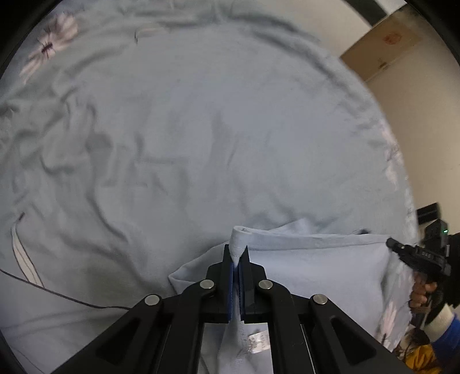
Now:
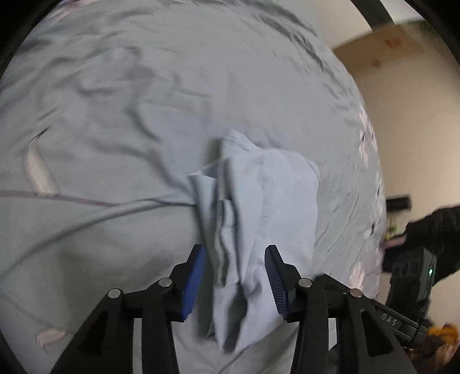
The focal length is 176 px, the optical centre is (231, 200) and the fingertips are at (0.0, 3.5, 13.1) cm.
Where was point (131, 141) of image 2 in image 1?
[95, 237]
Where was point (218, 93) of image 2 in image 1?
[197, 151]
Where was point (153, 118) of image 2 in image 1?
[113, 206]
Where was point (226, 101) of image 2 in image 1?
[209, 163]
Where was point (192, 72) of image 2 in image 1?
[161, 127]
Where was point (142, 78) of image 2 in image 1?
[100, 149]
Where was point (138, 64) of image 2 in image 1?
[94, 131]
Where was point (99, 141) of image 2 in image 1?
[67, 234]
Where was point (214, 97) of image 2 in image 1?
[193, 159]
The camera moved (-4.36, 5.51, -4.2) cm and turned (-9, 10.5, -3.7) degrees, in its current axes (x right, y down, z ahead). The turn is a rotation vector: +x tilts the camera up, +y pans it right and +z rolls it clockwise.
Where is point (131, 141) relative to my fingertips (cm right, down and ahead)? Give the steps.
In image 1: (95, 237)
Lens distortion: too large to triangulate
Depth ≈ 13.8 cm
Right of the camera ≈ -9.3 cm
Down from the camera ≈ -5.4 cm
Offset = (right, down, depth) - fingertips = (-9.3, -5.4, 13.8) - (0.0, 3.5, 13.1) = (-9.3, -8.9, 0.7) cm
Would closing now pinch that exact spot? no
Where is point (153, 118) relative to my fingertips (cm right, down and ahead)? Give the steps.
In image 1: (113, 206)
Lens distortion: too large to triangulate
Depth ≈ 14.5 cm
Right of the camera ≈ -7.6 cm
Down from the camera ≈ -7.9 cm
Offset = (right, down, depth) - fingertips = (-7.6, -7.9, 14.5) - (0.0, 3.5, 13.1) = (-7.6, -11.4, 1.4) cm
Would closing now pinch that exact spot? no
